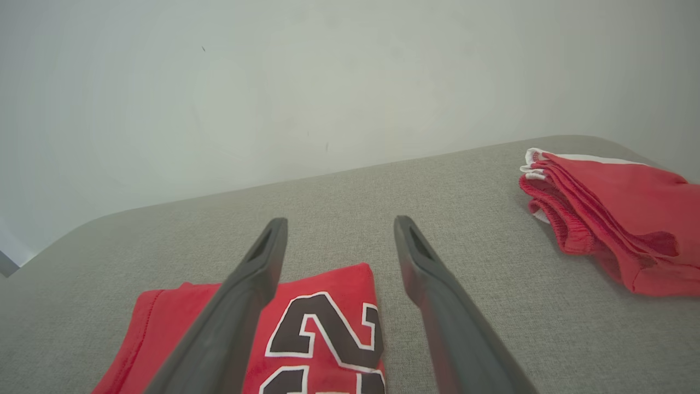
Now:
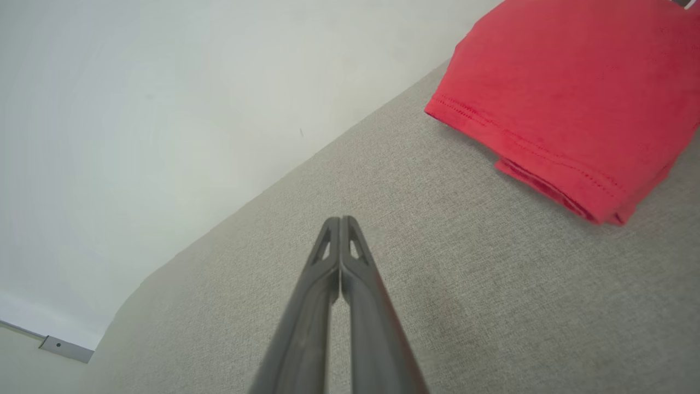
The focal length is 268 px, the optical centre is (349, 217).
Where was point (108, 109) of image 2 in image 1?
[158, 37]
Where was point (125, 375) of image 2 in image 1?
[57, 310]
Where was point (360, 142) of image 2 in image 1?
[389, 184]
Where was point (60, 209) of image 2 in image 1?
[55, 105]
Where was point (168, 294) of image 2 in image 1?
[135, 242]
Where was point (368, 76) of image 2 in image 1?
[412, 125]
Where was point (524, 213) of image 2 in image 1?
[531, 325]
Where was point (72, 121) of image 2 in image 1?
[115, 30]
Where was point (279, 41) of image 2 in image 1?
[350, 58]
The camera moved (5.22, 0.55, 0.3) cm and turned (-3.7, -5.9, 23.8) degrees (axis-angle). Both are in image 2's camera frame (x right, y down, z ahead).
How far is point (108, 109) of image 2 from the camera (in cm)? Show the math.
Match in image 1: (158, 37)
Lens distortion: too large to triangulate
Estimated depth ~ 53.3 cm
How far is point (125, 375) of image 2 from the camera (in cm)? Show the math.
Match in image 1: (57, 310)
Lens distortion: too large to triangulate
Estimated depth ~ 35.5 cm
